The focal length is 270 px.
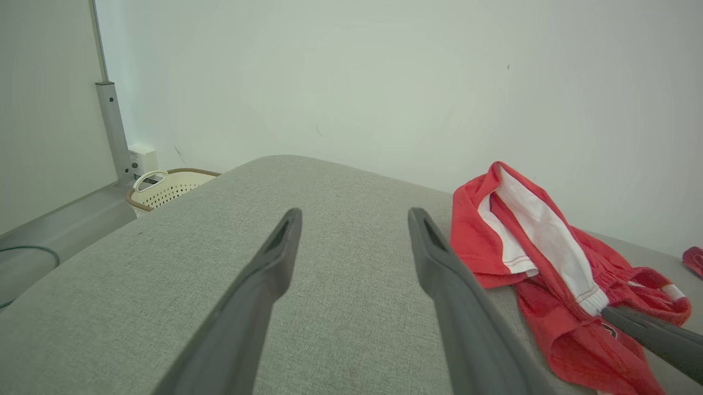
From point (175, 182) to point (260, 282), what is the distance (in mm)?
884

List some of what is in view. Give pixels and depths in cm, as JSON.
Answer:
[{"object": "shorts", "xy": [548, 264], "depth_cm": 23.8}]

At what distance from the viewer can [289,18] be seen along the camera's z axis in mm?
592

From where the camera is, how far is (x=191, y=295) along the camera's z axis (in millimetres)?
226

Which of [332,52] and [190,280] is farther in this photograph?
[332,52]

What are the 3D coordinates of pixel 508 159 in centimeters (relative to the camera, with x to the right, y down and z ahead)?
(35.1, -6.4, 58.1)

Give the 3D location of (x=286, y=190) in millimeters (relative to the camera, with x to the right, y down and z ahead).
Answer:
(-89, 2, 390)

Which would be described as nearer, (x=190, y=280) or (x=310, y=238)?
(x=190, y=280)

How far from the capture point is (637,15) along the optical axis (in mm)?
437

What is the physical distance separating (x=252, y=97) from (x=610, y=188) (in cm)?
84.5

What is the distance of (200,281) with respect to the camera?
0.777ft

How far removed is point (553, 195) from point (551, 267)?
0.45 metres

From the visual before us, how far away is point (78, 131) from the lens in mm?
665

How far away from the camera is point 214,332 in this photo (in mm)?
60

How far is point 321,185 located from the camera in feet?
1.37

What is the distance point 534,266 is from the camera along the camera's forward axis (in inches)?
9.58

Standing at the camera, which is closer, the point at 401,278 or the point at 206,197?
the point at 401,278

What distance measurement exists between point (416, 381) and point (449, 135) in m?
0.51
